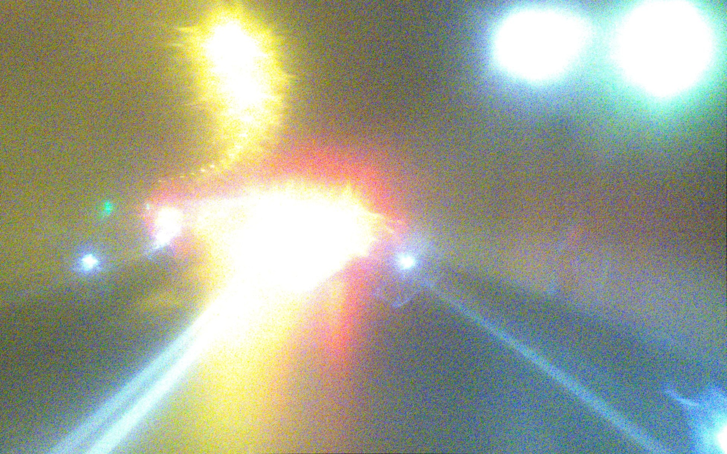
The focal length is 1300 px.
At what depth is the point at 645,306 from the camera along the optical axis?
1468 centimetres

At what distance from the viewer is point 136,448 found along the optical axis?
8.31 metres

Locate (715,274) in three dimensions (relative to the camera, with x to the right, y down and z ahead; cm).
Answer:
(343, 50, 1254)

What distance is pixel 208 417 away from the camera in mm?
9334

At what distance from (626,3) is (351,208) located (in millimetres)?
14695

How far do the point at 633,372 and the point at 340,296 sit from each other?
62.1ft

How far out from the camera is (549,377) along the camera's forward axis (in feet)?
39.4

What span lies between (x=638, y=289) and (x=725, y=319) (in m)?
3.43

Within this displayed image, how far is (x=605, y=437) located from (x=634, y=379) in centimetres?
137

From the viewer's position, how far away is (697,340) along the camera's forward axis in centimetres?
1240

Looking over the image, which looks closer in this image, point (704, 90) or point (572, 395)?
point (572, 395)

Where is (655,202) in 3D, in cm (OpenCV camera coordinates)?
(333, -23, 1470)

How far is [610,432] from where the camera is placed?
920 cm

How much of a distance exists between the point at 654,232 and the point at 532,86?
5896 mm

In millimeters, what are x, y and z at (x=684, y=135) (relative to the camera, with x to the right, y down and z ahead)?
(3456, -923, 13871)

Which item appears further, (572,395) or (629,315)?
(629,315)

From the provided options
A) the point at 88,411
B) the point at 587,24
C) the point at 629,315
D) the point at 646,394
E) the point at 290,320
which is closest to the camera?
the point at 88,411

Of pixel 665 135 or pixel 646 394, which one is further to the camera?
pixel 665 135

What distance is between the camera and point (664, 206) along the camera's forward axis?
47.5 feet

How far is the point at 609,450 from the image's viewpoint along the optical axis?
332 inches

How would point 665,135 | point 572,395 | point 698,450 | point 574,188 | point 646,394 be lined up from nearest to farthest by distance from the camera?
point 698,450, point 646,394, point 572,395, point 665,135, point 574,188

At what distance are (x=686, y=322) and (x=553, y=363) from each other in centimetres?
140

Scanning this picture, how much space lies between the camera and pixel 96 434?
28.2 ft
